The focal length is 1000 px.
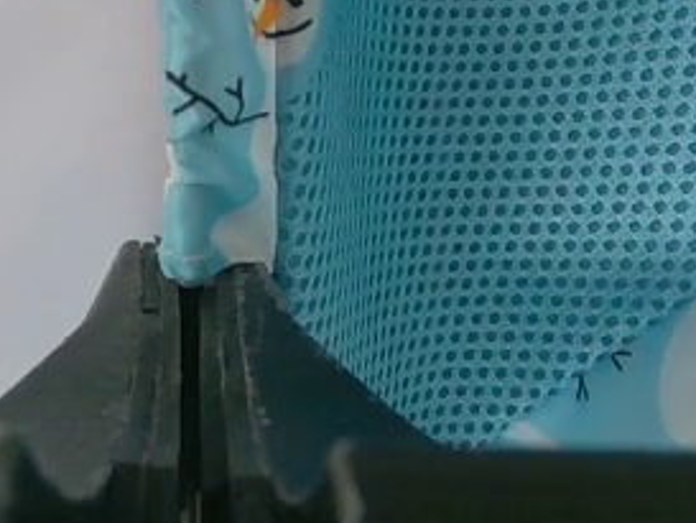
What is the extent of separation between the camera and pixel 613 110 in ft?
0.65

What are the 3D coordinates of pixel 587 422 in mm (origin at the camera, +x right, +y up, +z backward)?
(44, -29, -198)

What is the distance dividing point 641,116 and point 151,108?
581mm

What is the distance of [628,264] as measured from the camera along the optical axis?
198mm

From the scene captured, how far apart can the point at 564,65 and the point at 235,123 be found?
0.322 feet

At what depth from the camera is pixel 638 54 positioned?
198 millimetres

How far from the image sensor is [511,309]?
0.19m

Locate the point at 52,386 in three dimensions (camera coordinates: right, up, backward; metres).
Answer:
(-0.027, -0.011, -0.088)

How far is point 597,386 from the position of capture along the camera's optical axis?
0.20 m

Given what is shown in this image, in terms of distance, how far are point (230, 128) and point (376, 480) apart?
3.46 inches

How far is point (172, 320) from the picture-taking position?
0.11 meters

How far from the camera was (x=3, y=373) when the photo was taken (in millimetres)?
653

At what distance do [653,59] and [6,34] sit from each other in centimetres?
57.3

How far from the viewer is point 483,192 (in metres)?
0.19

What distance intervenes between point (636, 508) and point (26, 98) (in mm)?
694

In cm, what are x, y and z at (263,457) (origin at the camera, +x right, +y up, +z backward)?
(-0.6, -1.4, -7.4)

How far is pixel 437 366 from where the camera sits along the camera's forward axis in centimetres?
19.0
